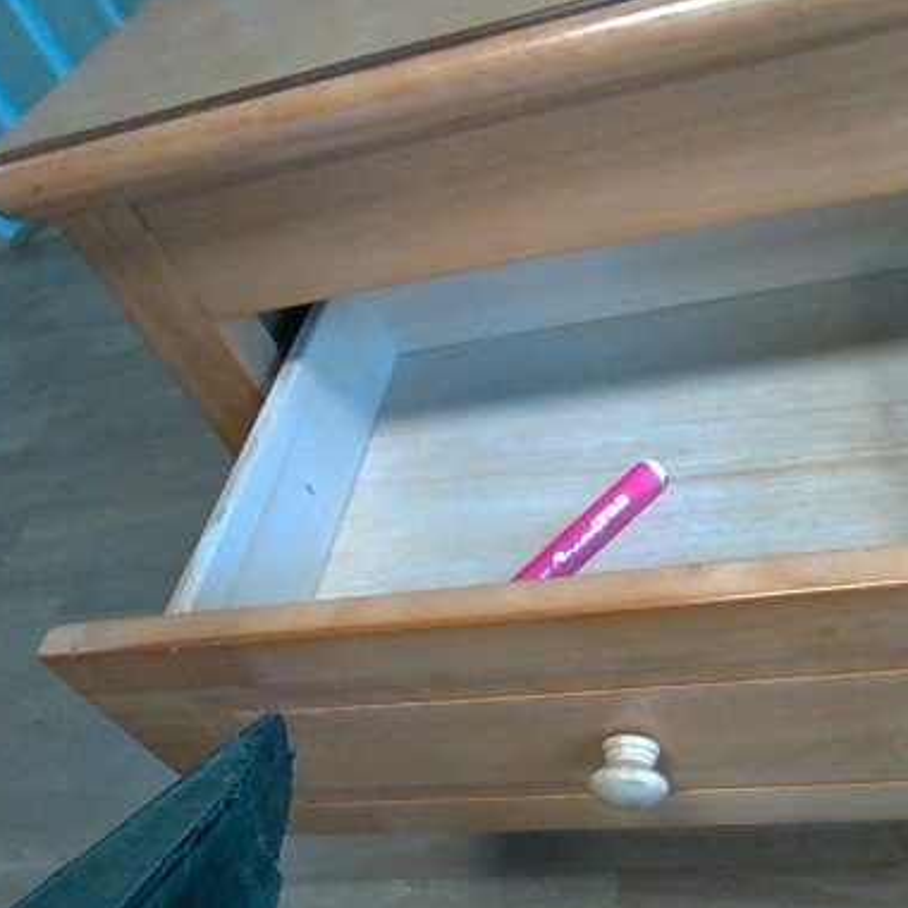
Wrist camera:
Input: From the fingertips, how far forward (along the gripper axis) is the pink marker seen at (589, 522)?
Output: around 0.286 m
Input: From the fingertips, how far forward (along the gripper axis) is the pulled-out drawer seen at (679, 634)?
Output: around 0.137 m
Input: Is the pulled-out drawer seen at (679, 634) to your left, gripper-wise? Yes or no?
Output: no
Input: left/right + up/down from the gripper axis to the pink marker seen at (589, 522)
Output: left by 0.007 m / down by 0.138 m
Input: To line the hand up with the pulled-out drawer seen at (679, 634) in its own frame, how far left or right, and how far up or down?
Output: right by 0.018 m / down by 0.088 m
